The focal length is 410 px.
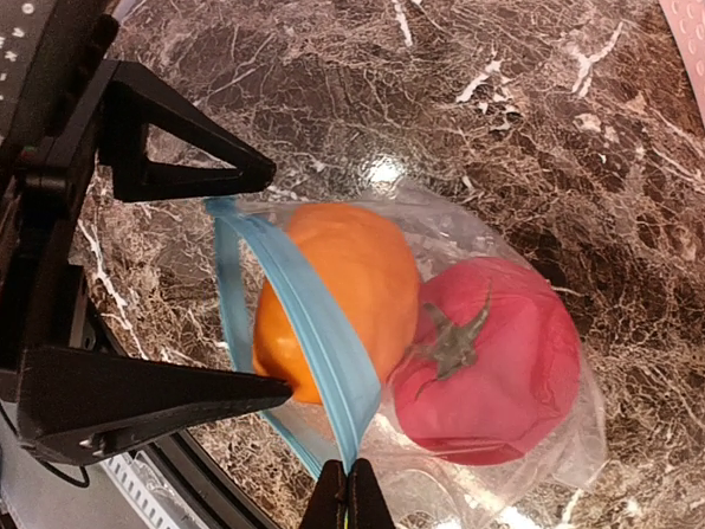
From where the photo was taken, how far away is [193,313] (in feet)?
0.921

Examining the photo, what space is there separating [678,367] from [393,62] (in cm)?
25.2

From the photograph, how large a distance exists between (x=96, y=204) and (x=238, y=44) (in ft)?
0.672

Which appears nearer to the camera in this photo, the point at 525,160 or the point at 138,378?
the point at 138,378

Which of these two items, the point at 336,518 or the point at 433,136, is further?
the point at 433,136

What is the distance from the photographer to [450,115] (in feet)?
0.741

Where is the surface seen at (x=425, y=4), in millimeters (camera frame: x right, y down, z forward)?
(50, -179, 237)

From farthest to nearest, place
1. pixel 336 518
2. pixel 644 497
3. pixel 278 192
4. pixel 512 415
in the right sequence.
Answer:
pixel 278 192, pixel 644 497, pixel 512 415, pixel 336 518

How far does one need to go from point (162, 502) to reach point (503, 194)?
35.2cm

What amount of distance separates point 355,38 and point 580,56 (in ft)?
0.493

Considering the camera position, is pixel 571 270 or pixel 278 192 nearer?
pixel 571 270

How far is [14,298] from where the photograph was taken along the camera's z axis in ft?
0.288

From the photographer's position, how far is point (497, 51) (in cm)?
21.8

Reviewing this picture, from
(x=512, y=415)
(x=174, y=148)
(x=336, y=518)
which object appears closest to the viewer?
(x=336, y=518)

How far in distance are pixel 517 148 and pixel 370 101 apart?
0.317 feet

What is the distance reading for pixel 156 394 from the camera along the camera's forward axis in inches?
3.36

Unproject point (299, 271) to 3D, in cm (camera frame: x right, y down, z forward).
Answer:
(-1.4, 0.2, 10.6)

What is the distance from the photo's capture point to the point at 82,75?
6.9 centimetres

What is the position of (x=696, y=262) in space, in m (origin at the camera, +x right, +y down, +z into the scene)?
(0.190, -0.002, 0.168)

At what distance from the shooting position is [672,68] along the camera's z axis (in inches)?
6.92

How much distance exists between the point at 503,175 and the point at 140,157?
0.184 m

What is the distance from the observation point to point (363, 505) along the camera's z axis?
7.0 cm

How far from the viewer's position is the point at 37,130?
63mm
